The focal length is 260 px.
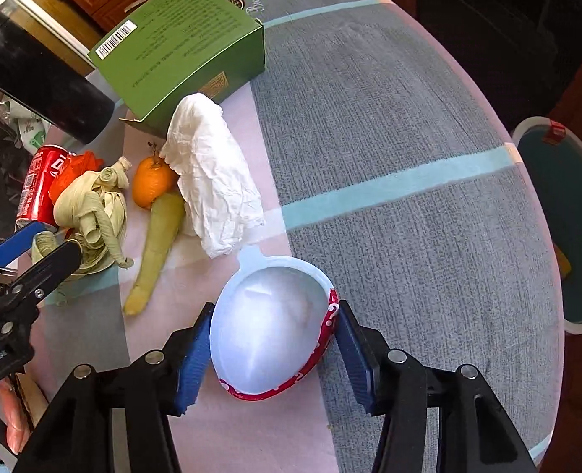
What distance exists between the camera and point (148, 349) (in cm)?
14.3

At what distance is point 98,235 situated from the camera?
0.403 ft

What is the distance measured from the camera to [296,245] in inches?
5.44

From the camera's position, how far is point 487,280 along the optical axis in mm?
108

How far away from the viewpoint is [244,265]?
0.100m

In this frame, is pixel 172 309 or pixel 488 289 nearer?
pixel 488 289

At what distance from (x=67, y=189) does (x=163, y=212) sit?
0.255 feet

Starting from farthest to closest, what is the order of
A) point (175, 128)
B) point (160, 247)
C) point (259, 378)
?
point (160, 247) > point (175, 128) > point (259, 378)

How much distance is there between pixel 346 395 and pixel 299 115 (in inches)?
6.66

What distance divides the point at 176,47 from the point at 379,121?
13.4 centimetres

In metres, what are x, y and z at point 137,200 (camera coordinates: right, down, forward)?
(-0.104, -0.025, 0.152)

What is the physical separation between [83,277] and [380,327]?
0.235 meters

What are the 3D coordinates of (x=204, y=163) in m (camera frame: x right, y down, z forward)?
(-0.041, -0.035, 0.115)

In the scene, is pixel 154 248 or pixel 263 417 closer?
pixel 263 417

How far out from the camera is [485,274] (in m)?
0.109

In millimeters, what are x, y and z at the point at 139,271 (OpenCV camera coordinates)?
(-106, 24, 158)

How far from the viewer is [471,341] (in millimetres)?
104

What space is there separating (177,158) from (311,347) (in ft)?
0.402

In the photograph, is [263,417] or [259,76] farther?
[259,76]

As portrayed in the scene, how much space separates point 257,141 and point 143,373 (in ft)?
0.478

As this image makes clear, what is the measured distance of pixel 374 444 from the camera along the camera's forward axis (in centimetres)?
10.1

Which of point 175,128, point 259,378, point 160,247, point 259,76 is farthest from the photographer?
point 259,76

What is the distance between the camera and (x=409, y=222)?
0.127 m
